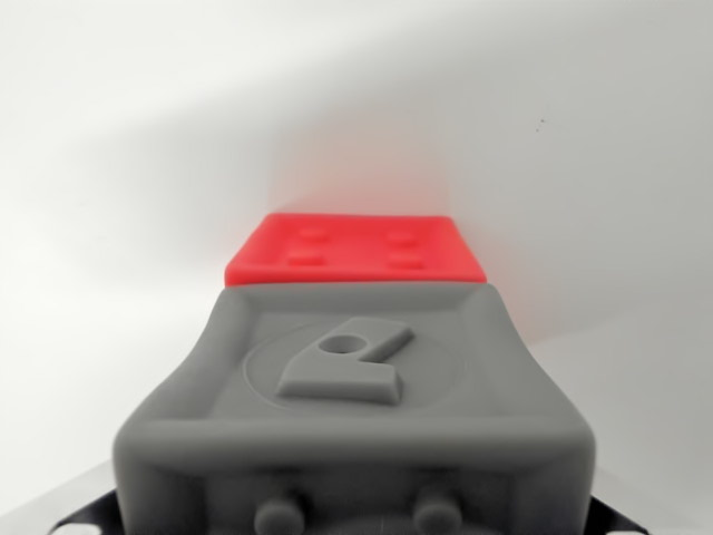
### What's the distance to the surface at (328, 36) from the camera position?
approx. 15.1 centimeters

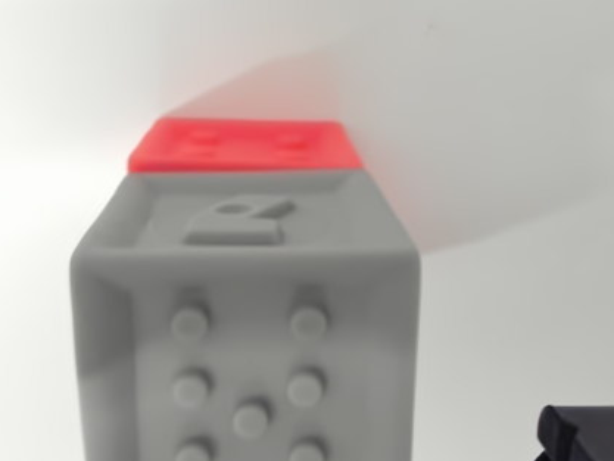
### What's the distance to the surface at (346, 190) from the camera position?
approx. 15.7 centimeters

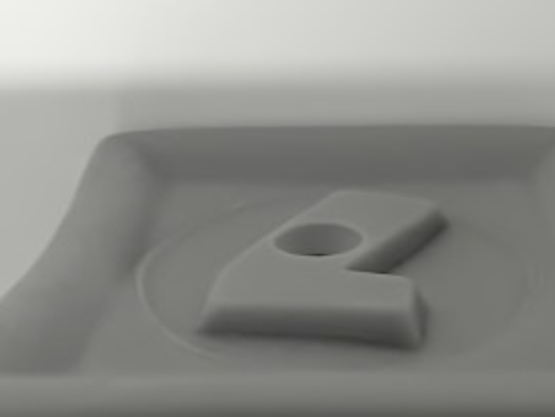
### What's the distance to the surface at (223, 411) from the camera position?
approx. 6.8 centimeters

